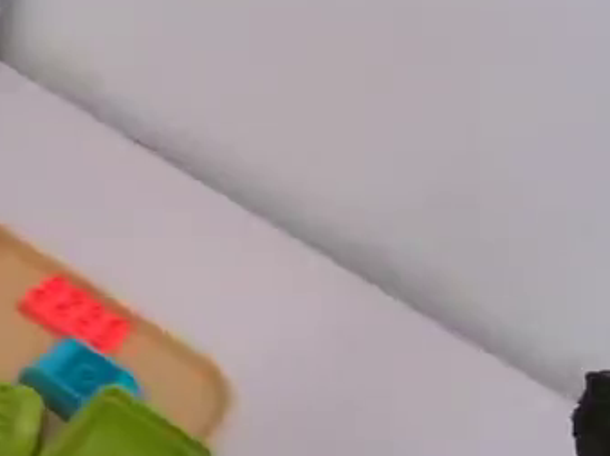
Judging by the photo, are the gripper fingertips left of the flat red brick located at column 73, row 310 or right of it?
Right.
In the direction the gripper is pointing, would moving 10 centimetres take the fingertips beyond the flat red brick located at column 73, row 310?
No.
